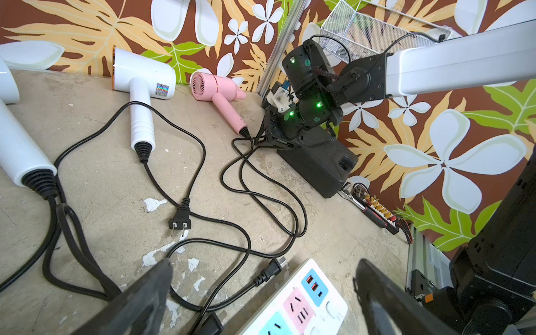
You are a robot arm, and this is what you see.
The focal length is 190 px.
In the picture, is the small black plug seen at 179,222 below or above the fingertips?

above

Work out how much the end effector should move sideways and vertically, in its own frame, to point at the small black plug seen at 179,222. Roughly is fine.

left by 11 cm, down by 9 cm

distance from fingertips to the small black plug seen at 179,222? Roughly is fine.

roughly 19 cm

